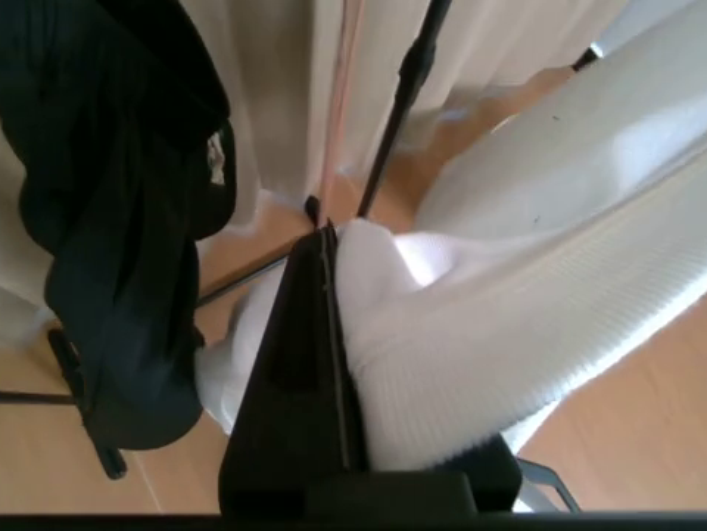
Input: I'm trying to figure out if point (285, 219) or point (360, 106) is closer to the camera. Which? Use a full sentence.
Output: Of point (285, 219) and point (360, 106), the camera is closer to point (360, 106).
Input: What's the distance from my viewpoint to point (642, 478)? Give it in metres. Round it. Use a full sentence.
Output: The image puts point (642, 478) at a depth of 1.3 m.
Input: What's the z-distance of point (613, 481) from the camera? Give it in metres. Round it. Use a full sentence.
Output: In this image, the depth of point (613, 481) is roughly 1.2 m.
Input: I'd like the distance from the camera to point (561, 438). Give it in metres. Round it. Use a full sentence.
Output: Along the camera's viewing axis, point (561, 438) is 1.3 m out.
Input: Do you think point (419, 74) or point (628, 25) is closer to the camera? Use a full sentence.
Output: Between point (419, 74) and point (628, 25), the one closer to the camera is point (419, 74).
